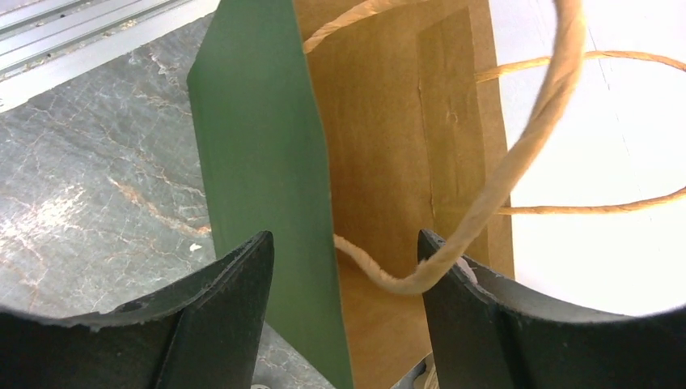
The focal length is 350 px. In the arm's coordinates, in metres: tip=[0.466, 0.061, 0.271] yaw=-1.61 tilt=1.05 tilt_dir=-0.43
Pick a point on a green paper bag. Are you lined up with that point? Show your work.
Green paper bag: pixel (384, 147)
Spot straight below the gripper: (226, 226)
Offset right in the image ≈ 0.087 m
Offset up in the image ≈ 0.060 m
Image right, in the arm's axes = (cos(yaw), sin(yaw)) = (cos(-1.61), sin(-1.61)) = (-0.039, -0.999)
Image up, in the arm's axes = (-sin(yaw), cos(yaw)) = (0.999, -0.039)
Move = offset right × image right + offset up × image up = 0.087 × (-0.039, -0.999) + 0.060 × (0.999, -0.039) = (0.057, -0.089) m
Goal = tip + move = (0.466, 0.061) + (0.057, -0.089) = (0.523, -0.028) m
Distance to move = √(0.057² + (-0.089)²) = 0.106 m
Lined up (within 0.02 m)? 0.106 ≥ 0.02, so no
